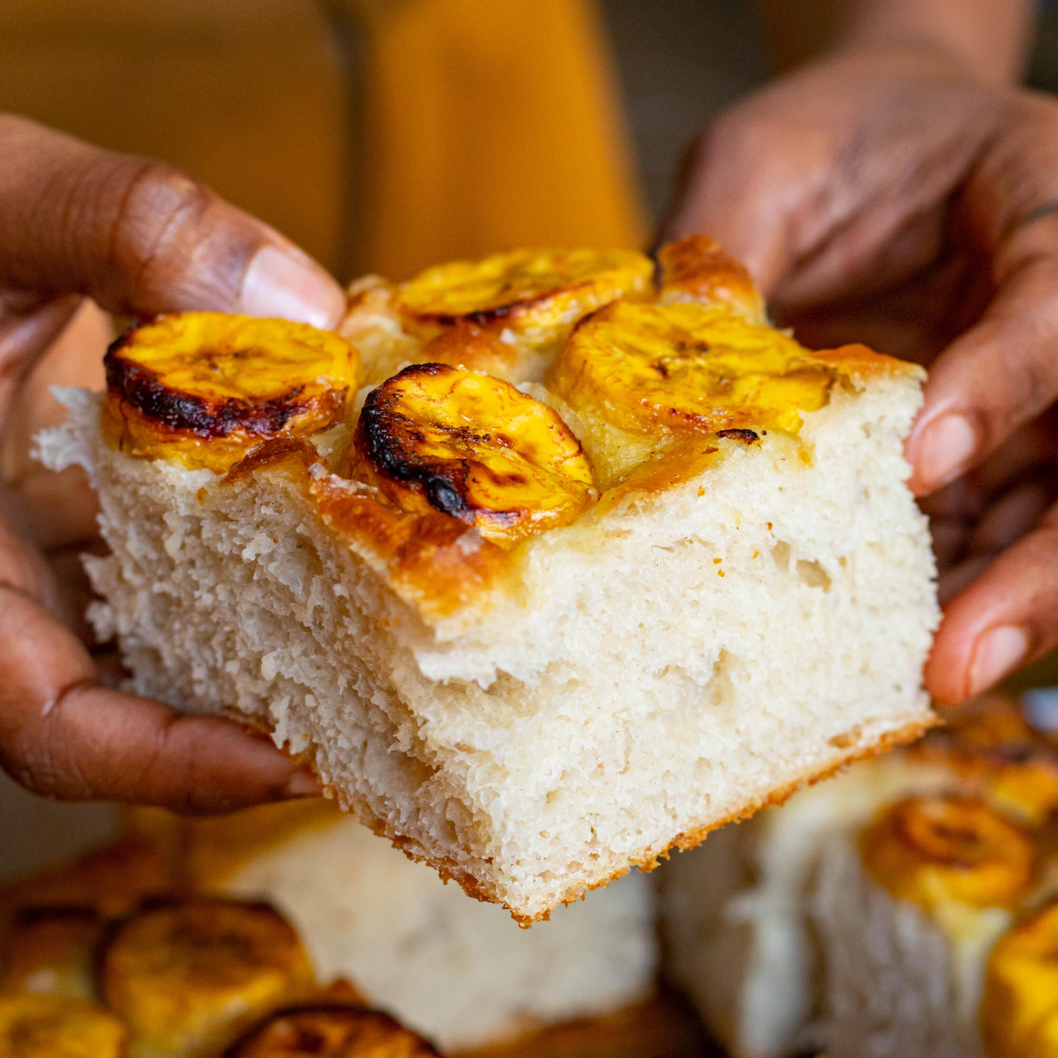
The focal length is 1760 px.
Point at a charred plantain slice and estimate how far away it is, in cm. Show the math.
Location: (688, 371)
Edge pixels: (556, 359), (832, 382)
Apparent span = sqrt((832 - 556)^2 + (382 - 359)^2) = 277 px
True span: about 4.0 cm
Distance = focal length * true span / apparent span = 1760 * 4.0 / 277 = 25.4 cm
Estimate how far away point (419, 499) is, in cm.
22.4
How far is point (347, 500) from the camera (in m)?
0.228
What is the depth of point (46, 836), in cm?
37.7
